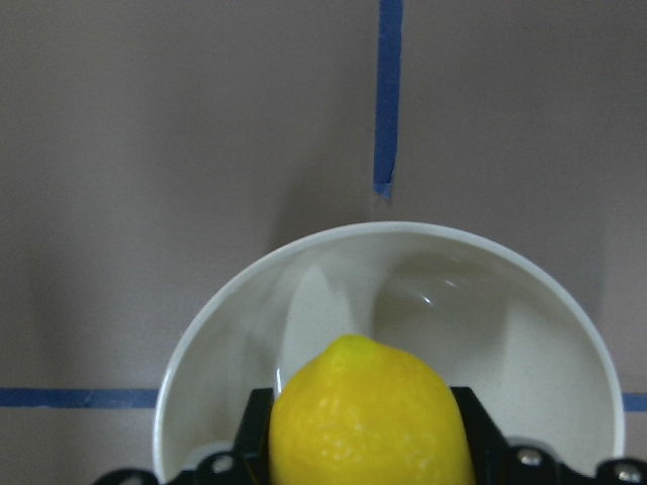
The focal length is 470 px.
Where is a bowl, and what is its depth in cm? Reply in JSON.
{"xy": [446, 295], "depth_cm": 21.5}
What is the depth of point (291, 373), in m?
0.21
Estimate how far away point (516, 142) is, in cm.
20.5
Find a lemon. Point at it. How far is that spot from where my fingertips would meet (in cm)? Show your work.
Where the fingertips would meet: pixel (360, 411), depth ≈ 16.0 cm
Lemon: pixel (365, 414), depth ≈ 12.6 cm
Forward = object depth - fingertip depth = 12.6 - 16.0 = -3.4 cm
Right of the fingertips ≈ -0.1 cm
Down from the fingertips ≈ -1.1 cm
Distance = √(forward² + right² + down²) = √((-3.4)² + (-0.1)² + (-1.1)²) = 3.6 cm
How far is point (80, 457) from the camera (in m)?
0.23
